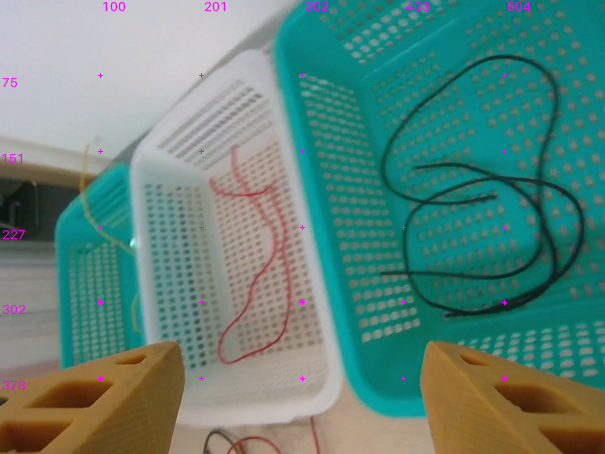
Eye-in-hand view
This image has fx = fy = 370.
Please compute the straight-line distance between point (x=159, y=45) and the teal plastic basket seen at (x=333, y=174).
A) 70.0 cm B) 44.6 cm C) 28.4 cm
C) 28.4 cm
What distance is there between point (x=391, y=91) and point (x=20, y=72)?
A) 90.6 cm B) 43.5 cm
B) 43.5 cm
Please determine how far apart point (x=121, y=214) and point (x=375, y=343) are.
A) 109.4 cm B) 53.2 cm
B) 53.2 cm
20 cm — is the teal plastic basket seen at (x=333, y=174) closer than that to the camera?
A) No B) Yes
A) No
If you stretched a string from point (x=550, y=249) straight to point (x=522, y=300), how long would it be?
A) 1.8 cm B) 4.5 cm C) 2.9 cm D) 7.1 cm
B) 4.5 cm
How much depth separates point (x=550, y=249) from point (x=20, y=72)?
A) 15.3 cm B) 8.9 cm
A) 15.3 cm
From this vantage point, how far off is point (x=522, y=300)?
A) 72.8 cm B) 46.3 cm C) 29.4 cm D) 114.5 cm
C) 29.4 cm
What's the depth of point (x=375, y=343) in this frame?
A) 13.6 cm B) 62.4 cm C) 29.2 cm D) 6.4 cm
C) 29.2 cm
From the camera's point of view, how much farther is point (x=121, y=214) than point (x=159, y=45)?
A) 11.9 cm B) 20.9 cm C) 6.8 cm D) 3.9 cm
B) 20.9 cm
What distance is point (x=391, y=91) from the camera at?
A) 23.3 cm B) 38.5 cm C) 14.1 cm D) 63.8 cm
B) 38.5 cm
